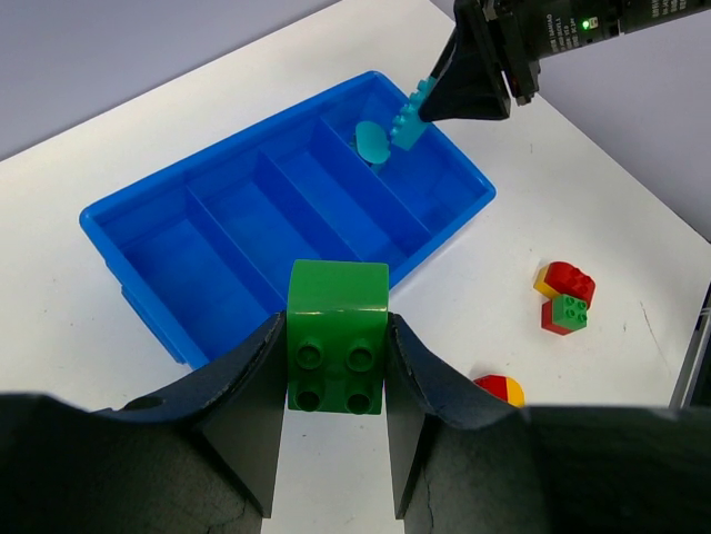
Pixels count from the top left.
Which is further into the scene, pixel (319, 470) or the green lego at pixel (337, 323)?

Pixel (319, 470).

pixel (611, 122) further from lens than pixel (109, 80)

Yes.

Is pixel (354, 237) nearer to the camera than pixel (688, 328), or the other way round?

Pixel (354, 237).

